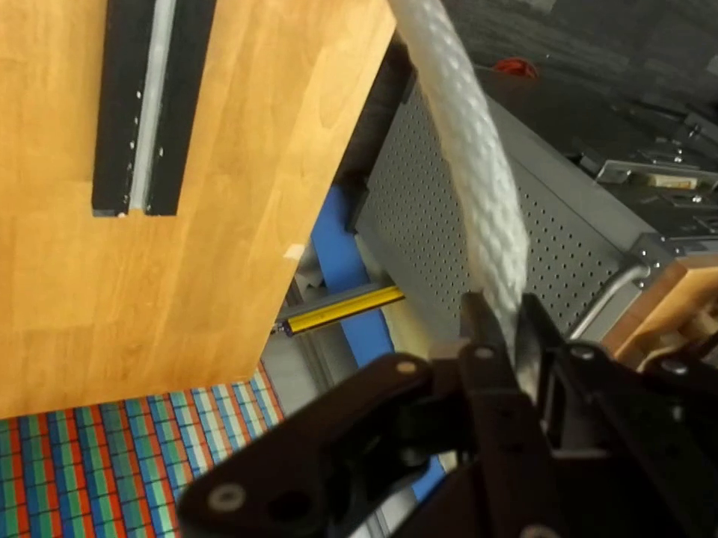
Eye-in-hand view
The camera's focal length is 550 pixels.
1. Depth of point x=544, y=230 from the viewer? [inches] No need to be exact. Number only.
41
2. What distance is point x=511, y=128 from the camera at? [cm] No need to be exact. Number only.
110
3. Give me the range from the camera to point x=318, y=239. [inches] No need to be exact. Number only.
64
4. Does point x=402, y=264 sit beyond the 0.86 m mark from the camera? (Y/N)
Y
